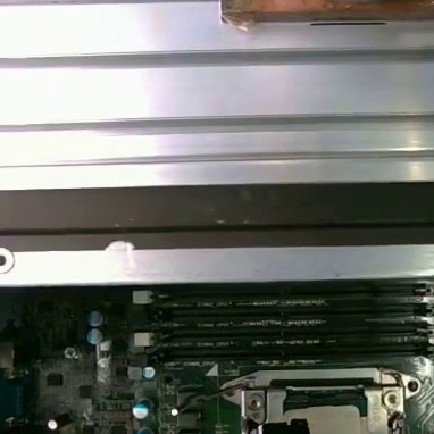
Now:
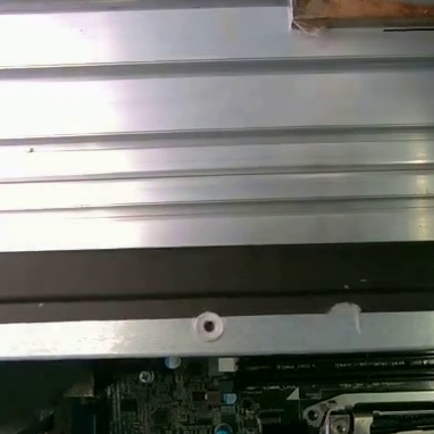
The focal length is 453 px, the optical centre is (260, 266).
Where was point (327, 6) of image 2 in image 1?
[254, 0]
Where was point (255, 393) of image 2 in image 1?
[175, 369]
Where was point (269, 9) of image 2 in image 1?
[201, 4]
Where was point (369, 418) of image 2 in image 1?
[283, 393]
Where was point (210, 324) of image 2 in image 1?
[3, 259]
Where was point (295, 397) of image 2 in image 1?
[214, 373]
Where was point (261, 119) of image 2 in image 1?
[193, 109]
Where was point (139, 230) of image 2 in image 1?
hidden
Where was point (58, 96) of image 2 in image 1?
out of view
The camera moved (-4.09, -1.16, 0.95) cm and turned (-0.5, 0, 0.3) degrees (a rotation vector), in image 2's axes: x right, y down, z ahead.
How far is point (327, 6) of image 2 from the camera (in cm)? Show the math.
Same point in image 1: (254, 0)
Lens distortion: small
With the camera's turn undone = (254, 0) rotated by (0.5, 0, -0.3) degrees = (253, -5)
Parallax in x = 253 − 327 = -74 px
Pixels from centre = 253 − 260 = -7 px
Depth = (focal length × move right − pixels from centre × move ahead) ÷ parallax = (453 × (-4.09) − (-7) × 0.95) ÷ (-74) = (-1852.77 − (-6.65)) ÷ (-74) = -1846.12 ÷ (-74) = 24.9 cm
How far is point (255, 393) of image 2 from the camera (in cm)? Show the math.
Same point in image 1: (175, 369)
Lens distortion: small
With the camera's turn undone = (175, 369) rotated by (0.5, 0, -0.3) degrees = (176, 365)
Parallax in x = 176 − 255 = -79 px
Pixels from centre = 176 − 260 = -84 px
Depth = (focal length × move right − pixels from centre × move ahead) ÷ parallax = (453 × (-4.09) − (-84) × 0.95) ÷ (-79) = (-1852.77 − (-79.8)) ÷ (-79) = -1772.97 ÷ (-79) = 22.4 cm
